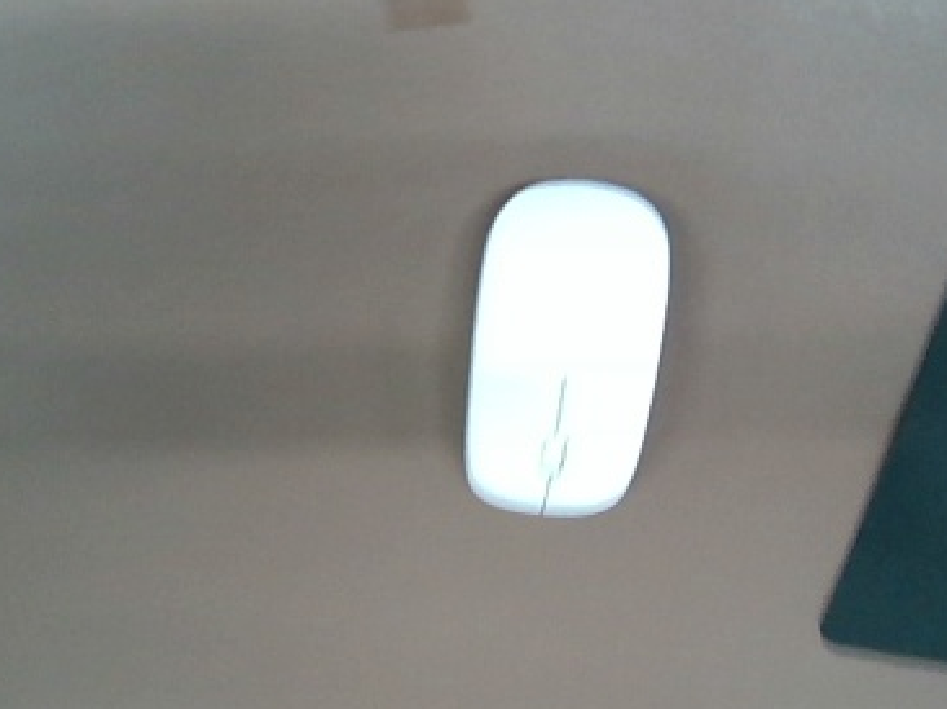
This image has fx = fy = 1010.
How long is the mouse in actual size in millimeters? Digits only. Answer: 115
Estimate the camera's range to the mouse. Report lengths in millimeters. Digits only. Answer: 307
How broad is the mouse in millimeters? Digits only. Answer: 58
